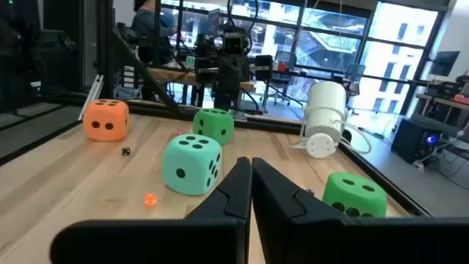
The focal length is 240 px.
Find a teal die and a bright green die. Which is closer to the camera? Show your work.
Teal die: pixel (193, 151), depth ≈ 37.4 cm
Bright green die: pixel (354, 194), depth ≈ 31.8 cm
Depths: 31.8 < 37.4
Answer: bright green die
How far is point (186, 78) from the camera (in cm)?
162.4
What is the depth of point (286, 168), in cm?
54.1
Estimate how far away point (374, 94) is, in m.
4.397
